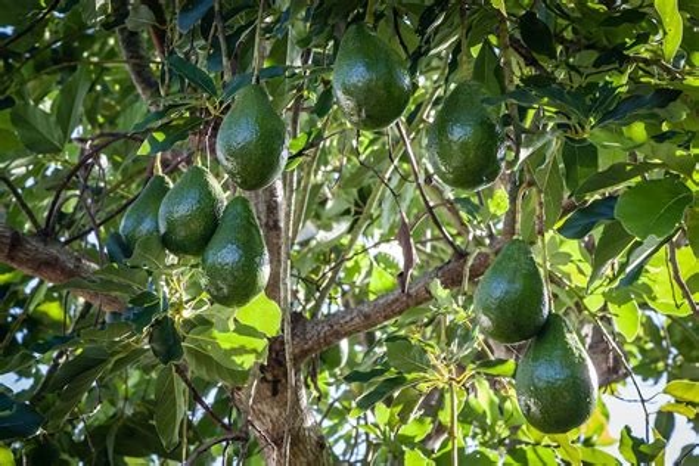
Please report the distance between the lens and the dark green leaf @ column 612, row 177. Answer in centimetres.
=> 169.7 cm
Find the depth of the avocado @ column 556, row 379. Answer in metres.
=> 1.651 m
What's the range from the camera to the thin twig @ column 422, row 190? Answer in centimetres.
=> 208.5 cm
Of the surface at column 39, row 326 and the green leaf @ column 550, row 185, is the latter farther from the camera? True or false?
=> false
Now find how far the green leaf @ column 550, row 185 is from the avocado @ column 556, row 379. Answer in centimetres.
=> 28.2 cm
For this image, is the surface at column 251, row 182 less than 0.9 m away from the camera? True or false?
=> false
